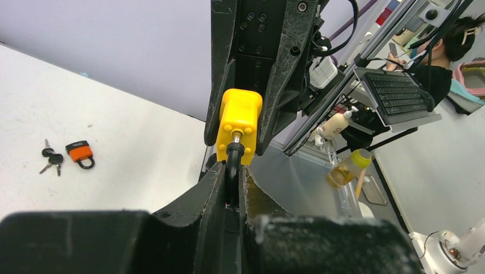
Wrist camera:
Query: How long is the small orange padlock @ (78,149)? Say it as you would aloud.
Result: seven centimetres
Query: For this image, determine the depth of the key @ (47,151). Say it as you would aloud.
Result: fifty-five centimetres
